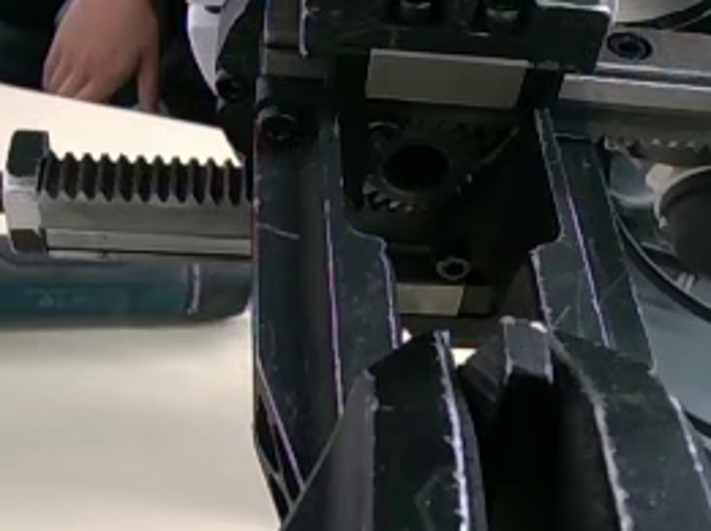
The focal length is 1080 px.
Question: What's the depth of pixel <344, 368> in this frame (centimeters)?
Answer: 10.6

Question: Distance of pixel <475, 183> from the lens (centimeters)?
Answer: 14.1

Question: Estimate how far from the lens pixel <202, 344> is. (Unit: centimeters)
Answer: 47.0

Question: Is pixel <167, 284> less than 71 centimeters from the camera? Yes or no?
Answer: yes

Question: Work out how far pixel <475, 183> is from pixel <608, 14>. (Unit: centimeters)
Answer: 2.8

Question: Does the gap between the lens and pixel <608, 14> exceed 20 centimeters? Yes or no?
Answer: no

